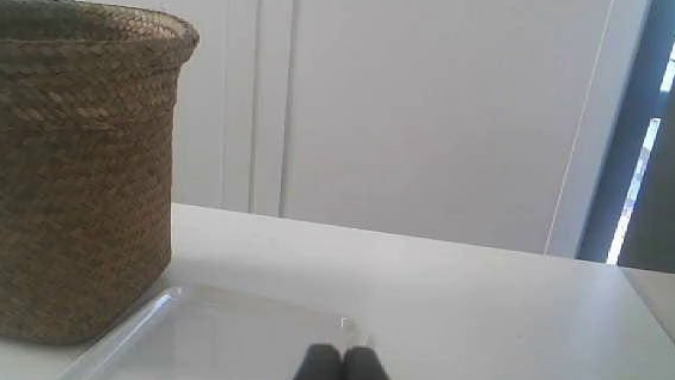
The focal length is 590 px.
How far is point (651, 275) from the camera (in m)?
0.667
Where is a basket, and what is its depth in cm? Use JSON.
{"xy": [63, 163], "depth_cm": 38.8}
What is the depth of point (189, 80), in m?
0.903
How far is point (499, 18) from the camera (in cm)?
77.2
